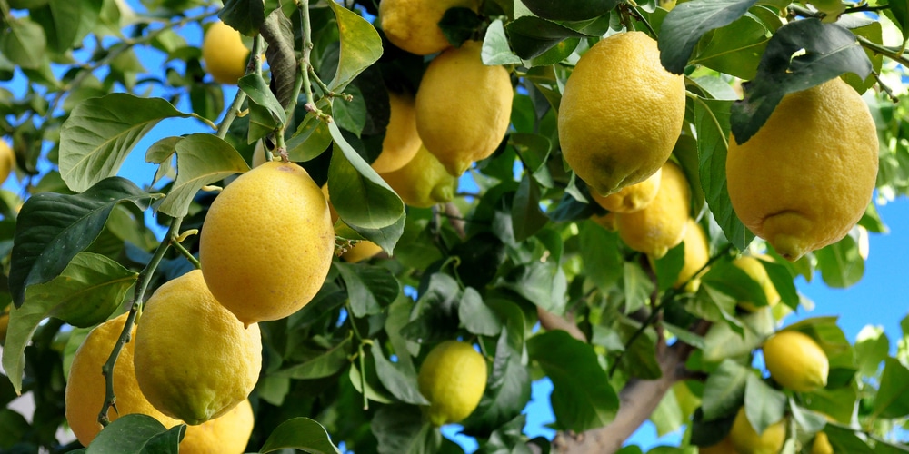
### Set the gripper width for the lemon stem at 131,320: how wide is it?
4 millimetres

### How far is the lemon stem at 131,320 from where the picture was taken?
650 millimetres

